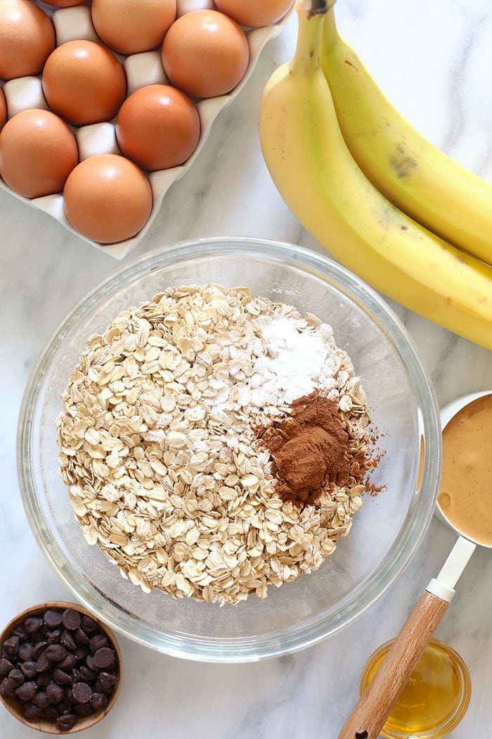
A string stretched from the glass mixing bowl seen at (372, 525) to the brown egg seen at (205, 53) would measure 25.9 centimetres.
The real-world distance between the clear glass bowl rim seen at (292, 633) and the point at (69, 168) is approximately 26.9 centimetres.
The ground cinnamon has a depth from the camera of 52.8 centimetres.
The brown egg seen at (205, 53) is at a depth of 55.5 centimetres.
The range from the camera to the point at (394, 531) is 57.0 centimetres.
